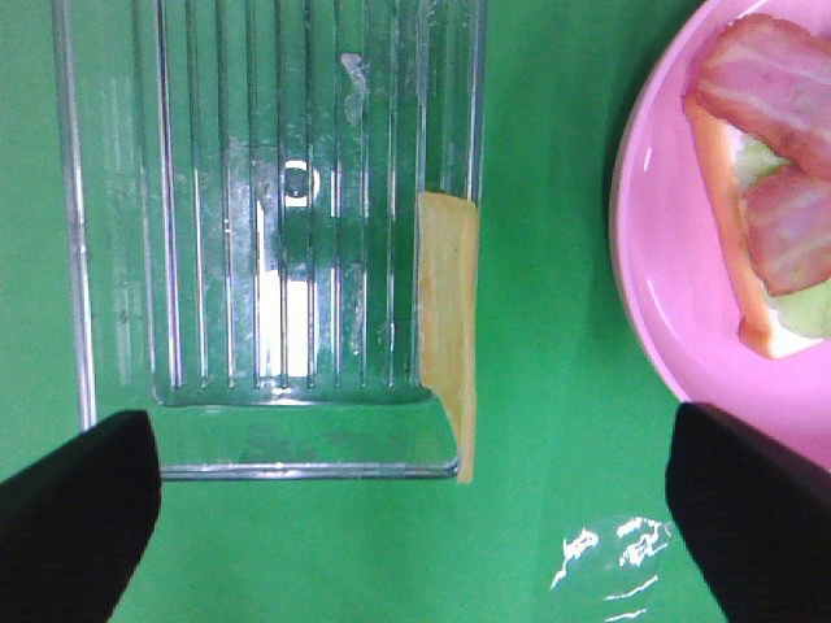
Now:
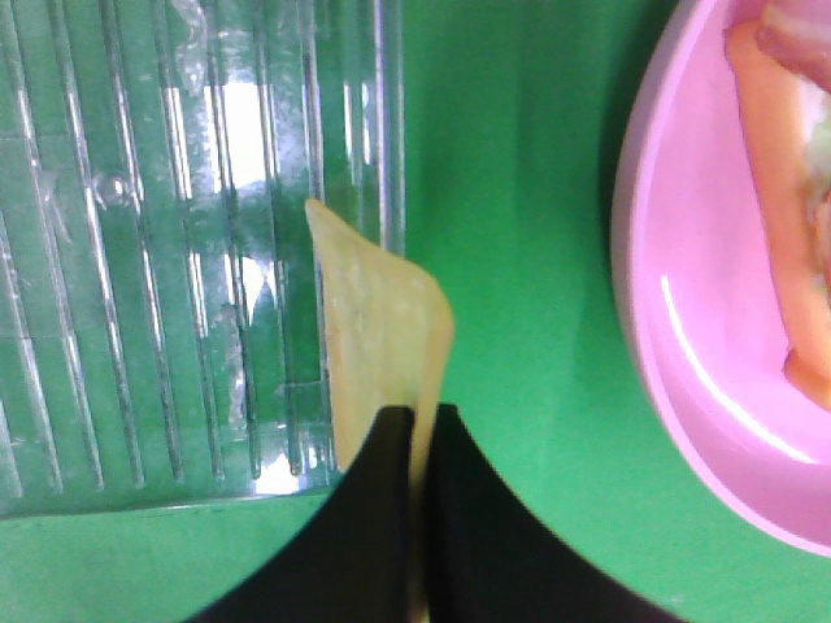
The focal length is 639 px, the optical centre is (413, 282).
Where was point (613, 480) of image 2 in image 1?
[615, 415]
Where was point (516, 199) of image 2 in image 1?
[548, 201]
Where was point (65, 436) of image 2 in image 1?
[243, 345]
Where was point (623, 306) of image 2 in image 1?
[617, 266]
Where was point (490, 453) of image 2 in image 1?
[525, 385]
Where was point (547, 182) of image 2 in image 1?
[568, 191]
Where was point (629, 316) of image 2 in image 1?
[619, 270]
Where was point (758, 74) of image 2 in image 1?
[702, 124]
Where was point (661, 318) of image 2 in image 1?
[646, 286]
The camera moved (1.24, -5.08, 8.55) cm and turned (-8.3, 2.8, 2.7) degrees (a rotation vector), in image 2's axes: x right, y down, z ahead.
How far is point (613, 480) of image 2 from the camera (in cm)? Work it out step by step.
In image 1: (615, 415)
Lens distortion: small
With the camera's turn undone = (615, 415) rotated by (8.3, -2.8, -2.7) degrees = (581, 311)
Shift in y = 311 - 480 = -169 px
Pixels from centre = 311 - 282 = 29 px
Depth = (focal length * move down - pixels from centre * move ahead) / shift = (639 * (-5.08) - 29 * 8.55) / (-169) = (-3246.12 - 247.95) / (-169) = -3494.07 / (-169) = 20.7 cm
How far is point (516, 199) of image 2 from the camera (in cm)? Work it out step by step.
In image 1: (548, 201)
Lens distortion: small
With the camera's turn undone = (548, 201) rotated by (8.3, -2.8, -2.7) degrees = (513, 100)
Shift in y = 100 - 199 = -99 px
Pixels from centre = 100 - 282 = -182 px
Depth = (focal length * move down - pixels from centre * move ahead) / shift = (639 * (-5.08) - (-182) * 8.55) / (-99) = (-3246.12 - (-1556.1)) / (-99) = -1690.02 / (-99) = 17.1 cm
